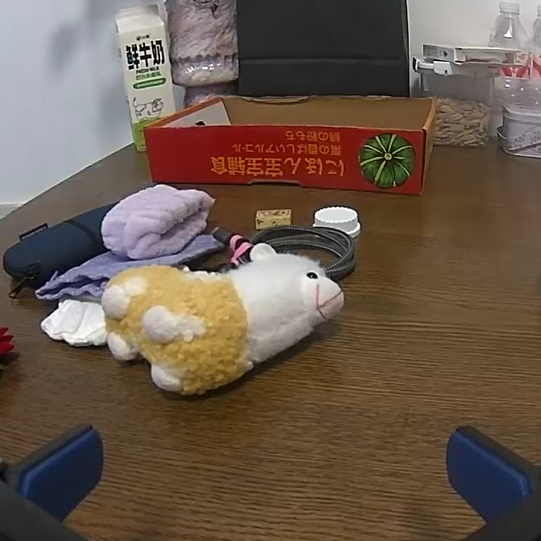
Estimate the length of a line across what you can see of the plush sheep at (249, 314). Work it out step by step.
Actual size ≈ 13.7 cm
Edges: (107, 342), (343, 297)
Apparent size = √((343 − 107)² + (342 − 297)²) = 240 px
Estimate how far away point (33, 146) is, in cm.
103.9
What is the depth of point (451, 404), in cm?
25.9
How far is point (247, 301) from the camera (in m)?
0.269
